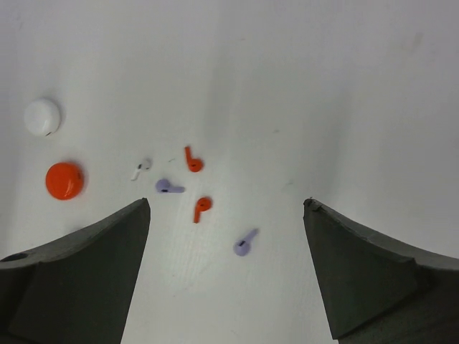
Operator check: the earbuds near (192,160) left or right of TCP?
left
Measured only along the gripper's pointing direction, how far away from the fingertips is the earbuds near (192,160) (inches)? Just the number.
5.1
